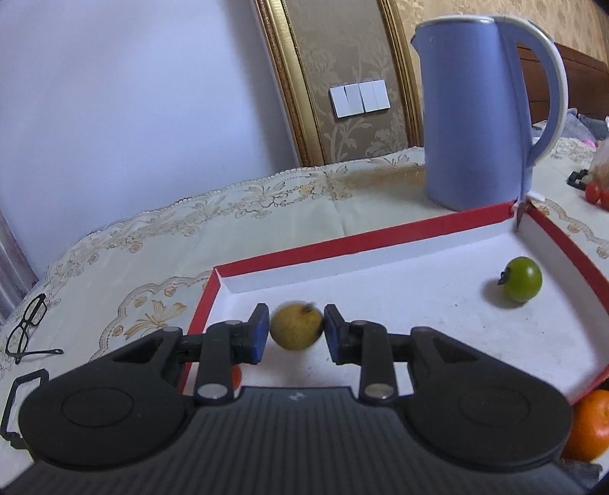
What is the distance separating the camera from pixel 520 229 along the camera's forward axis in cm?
22.2

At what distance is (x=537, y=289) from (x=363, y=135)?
71.6 cm

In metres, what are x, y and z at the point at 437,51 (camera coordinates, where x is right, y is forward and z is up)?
(0.152, 0.226, 0.203)

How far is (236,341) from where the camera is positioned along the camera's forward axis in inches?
3.84

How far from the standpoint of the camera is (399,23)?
0.62 meters

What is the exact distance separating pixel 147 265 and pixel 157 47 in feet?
2.28

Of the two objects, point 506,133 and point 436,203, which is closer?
point 506,133

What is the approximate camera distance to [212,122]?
2.540 feet

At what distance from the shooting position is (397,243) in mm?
244

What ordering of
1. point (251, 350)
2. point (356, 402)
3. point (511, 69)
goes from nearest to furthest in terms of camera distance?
1. point (356, 402)
2. point (251, 350)
3. point (511, 69)

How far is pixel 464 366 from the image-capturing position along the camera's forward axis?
0.203ft

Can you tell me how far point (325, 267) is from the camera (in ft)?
0.84

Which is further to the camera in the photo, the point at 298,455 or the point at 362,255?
the point at 362,255

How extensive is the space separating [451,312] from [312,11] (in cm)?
79.8

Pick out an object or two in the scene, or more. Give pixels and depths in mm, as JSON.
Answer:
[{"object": "small yellow-brown fruit", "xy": [296, 328], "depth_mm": 133}, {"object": "blue kettle", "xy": [475, 126], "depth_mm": 237}, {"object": "red tray", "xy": [342, 244], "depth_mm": 249}, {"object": "small green tomato", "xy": [521, 280], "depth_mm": 156}]

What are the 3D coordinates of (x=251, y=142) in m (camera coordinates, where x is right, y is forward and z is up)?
(-0.137, 0.824, 0.299)

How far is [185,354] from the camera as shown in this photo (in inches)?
3.61

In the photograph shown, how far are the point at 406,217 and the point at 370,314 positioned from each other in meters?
0.15
